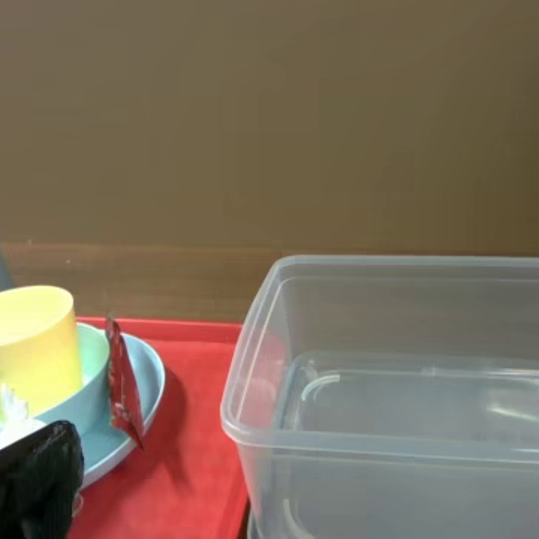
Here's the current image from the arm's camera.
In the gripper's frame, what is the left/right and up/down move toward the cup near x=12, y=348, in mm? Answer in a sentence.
It's 180 mm left and 91 mm down.
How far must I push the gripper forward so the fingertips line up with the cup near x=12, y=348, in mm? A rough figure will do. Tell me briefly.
167 mm from the fingertips.
